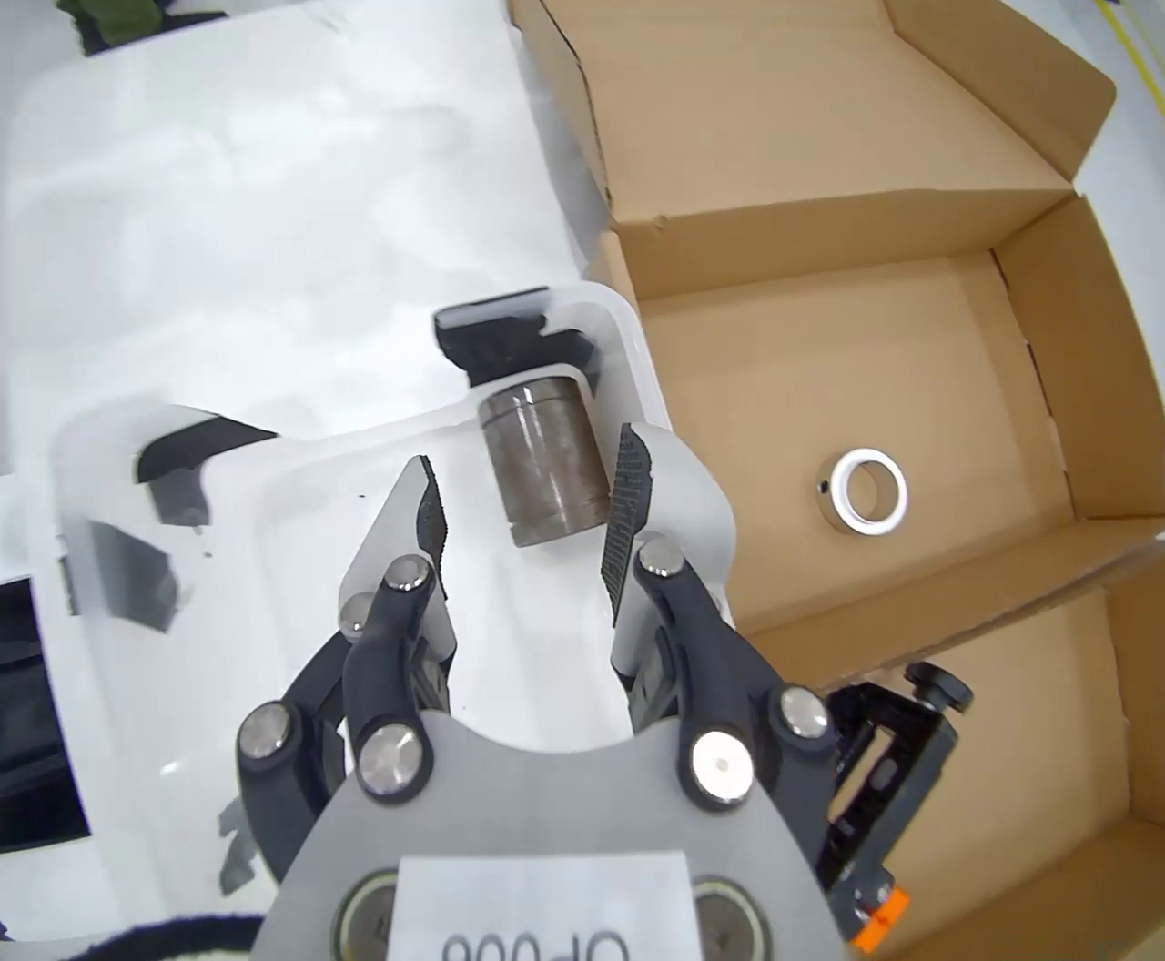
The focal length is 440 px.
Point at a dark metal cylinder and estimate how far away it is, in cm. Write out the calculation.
Pixel: (540, 439)
Opposite edges: (525, 383), (566, 534)
Apparent size = sqrt((566 - 525)^2 + (534 - 383)^2) = 156 px
True size: about 6.7 cm
Distance from the camera = focal length * true size / apparent size = 440 * 6.7 / 156 = 18.9 cm
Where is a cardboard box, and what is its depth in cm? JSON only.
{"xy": [856, 245], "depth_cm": 24.4}
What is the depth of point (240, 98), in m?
0.248
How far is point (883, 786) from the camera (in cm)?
18.0
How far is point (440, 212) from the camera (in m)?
0.251
